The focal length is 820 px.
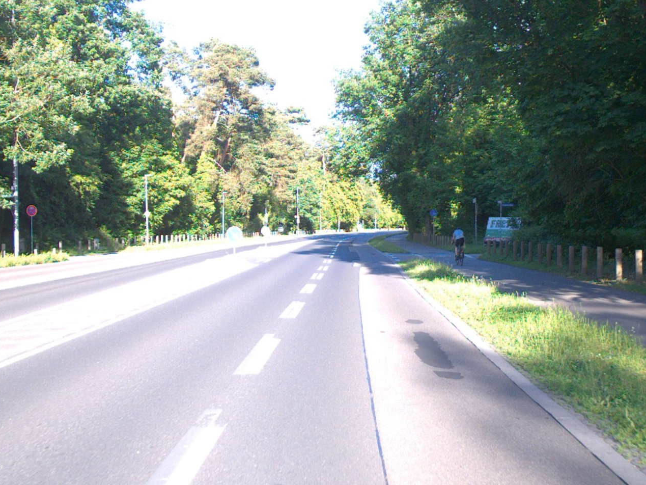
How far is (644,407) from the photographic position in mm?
7103

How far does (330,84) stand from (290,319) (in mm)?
60953

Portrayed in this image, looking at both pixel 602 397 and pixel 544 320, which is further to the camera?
pixel 544 320

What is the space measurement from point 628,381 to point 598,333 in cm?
246

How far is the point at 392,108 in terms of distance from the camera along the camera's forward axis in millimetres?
72922

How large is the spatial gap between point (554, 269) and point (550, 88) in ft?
20.6

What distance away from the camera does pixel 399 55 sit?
232 ft

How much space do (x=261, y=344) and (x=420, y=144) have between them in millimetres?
64773

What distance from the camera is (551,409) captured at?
23.6 feet

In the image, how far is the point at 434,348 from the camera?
424 inches

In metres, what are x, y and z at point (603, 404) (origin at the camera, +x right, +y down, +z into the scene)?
(2.49, 1.37, 7.22)

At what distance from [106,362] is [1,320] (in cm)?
520

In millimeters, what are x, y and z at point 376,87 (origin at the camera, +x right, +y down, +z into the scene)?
(4774, -13085, 72394)

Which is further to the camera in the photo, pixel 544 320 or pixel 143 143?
pixel 143 143

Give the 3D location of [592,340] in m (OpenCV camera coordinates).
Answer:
(3.49, 1.20, 10.51)

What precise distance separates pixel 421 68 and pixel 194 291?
51575 millimetres

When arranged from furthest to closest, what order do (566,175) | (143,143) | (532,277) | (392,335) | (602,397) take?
(143,143), (566,175), (532,277), (392,335), (602,397)

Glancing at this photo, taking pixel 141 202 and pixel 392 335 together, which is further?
pixel 141 202

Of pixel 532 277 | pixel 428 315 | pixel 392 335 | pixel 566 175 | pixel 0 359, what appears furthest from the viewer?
pixel 566 175

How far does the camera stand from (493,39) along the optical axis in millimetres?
23153

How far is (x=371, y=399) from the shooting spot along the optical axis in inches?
292

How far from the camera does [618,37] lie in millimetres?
22395

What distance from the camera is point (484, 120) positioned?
206 feet
